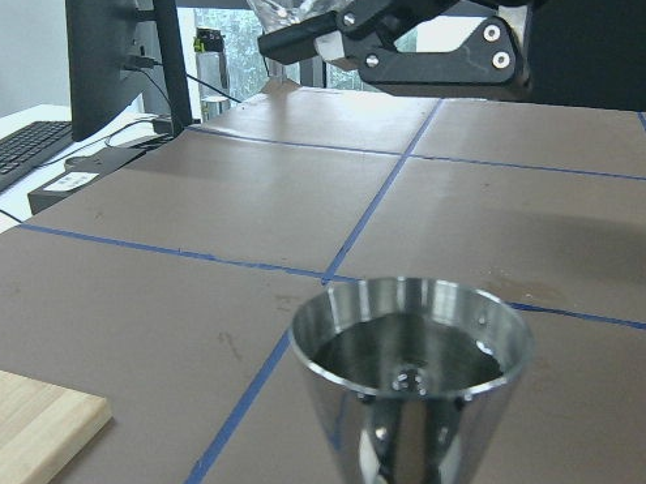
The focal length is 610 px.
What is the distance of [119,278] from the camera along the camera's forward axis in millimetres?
642

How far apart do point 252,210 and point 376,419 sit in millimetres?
666

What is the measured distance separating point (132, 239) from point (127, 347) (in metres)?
0.214

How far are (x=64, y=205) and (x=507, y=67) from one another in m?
0.717

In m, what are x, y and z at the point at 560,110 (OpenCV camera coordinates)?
(0.481, -0.267, 1.197)

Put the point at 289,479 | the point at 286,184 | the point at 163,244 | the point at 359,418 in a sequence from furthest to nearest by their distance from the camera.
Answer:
the point at 286,184 → the point at 163,244 → the point at 289,479 → the point at 359,418

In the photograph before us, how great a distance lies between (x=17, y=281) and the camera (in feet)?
2.102

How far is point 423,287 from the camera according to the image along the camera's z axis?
6.92 inches

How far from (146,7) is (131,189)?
0.463 metres

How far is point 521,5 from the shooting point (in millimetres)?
210

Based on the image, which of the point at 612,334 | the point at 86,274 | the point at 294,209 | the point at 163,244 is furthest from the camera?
the point at 294,209

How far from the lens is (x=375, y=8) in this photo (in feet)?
0.749

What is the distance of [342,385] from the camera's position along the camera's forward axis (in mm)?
133

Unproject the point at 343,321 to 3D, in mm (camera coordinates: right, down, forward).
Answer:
(6, 22, 172)

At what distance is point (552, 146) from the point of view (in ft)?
3.275

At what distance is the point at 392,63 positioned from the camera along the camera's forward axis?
0.758 ft

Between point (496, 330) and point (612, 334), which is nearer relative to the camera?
point (496, 330)

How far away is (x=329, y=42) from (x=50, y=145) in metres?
1.201

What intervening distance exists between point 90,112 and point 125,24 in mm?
210

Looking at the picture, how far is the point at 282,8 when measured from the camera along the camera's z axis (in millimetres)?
241

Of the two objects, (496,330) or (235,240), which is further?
(235,240)

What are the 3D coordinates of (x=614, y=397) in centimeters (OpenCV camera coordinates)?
(22.5, 12.0, 46.4)

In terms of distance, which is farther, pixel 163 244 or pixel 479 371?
pixel 163 244
